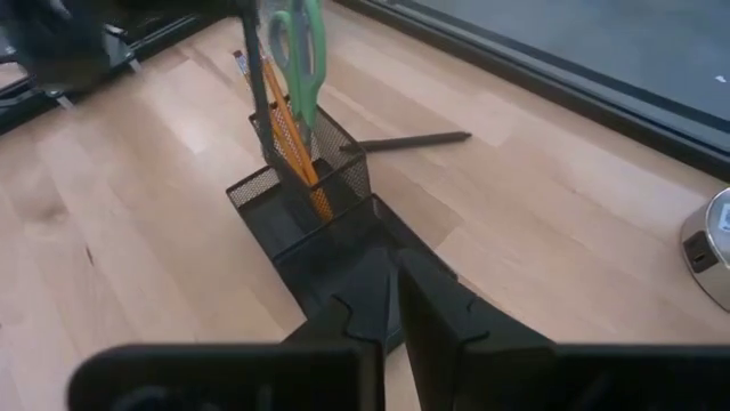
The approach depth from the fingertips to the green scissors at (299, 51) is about 9.3 in.
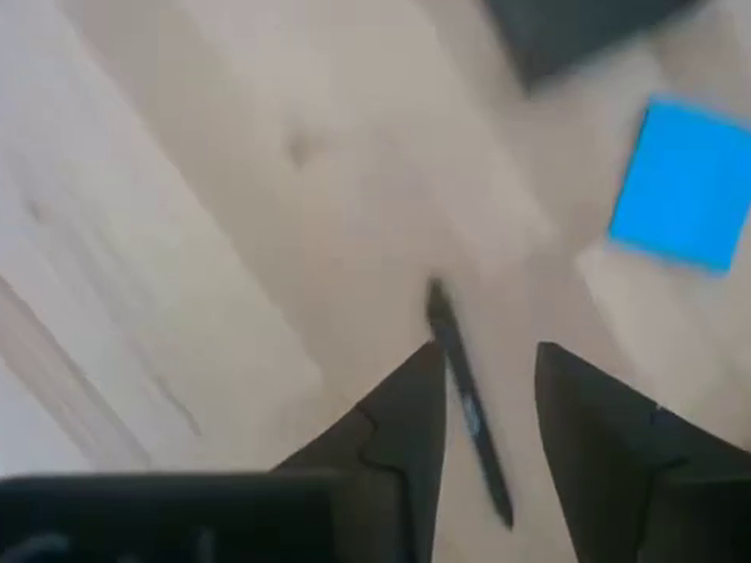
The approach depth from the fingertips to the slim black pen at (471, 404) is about 5.2 in.
